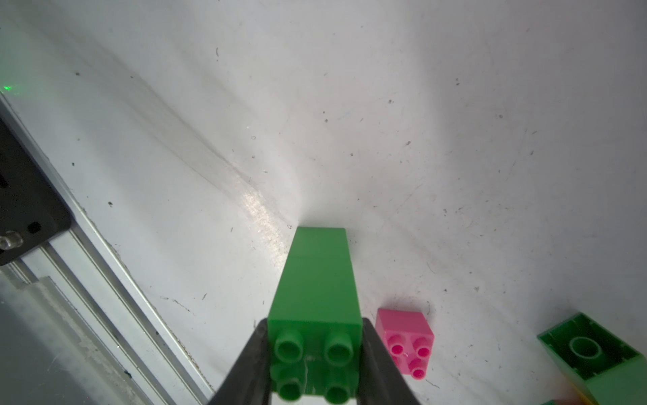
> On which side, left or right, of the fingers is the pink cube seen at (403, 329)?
right
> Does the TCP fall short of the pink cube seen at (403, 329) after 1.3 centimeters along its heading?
yep
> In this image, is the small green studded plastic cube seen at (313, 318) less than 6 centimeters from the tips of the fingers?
yep
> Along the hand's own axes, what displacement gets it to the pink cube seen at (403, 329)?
right: 5.4 centimeters, then down: 4.3 centimeters, then forward: 3.2 centimeters
